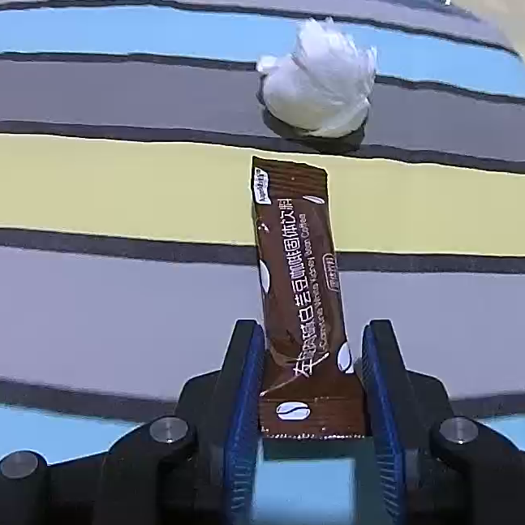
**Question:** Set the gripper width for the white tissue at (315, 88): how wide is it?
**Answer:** about 37 mm

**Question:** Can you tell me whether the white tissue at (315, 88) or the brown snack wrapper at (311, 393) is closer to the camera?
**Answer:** the brown snack wrapper

